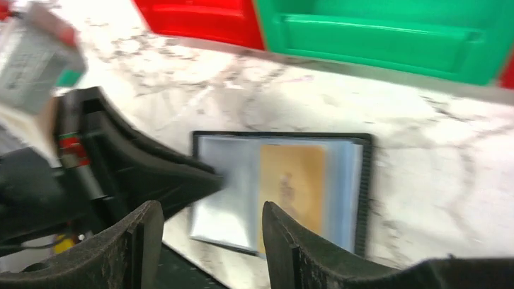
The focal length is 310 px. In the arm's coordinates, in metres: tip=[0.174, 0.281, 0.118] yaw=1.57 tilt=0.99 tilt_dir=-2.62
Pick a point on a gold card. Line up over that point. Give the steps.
Gold card: pixel (292, 163)
Going straight down, the gripper lands at: (296, 187)
Offset right in the picture ≈ -0.003 m
Offset up in the picture ≈ 0.017 m
Picture right, in the arm's axes = (cos(yaw), sin(yaw)) = (cos(1.57), sin(1.57)) = (0.001, 1.000)
Picture up, in the arm's axes = (-sin(yaw), cos(yaw)) = (-1.000, 0.001)
Move = offset right * picture right + offset up * picture up = -0.003 * (0.001, 1.000) + 0.017 * (-1.000, 0.001) = (-0.017, -0.003) m
Goal = tip + move = (0.174, 0.281) + (-0.017, -0.003) = (0.157, 0.278) m
Length of the move = sqrt((-0.017)^2 + (-0.003)^2) = 0.017 m
Lined up before the move (within 0.02 m)? 0.017 < 0.02, so yes
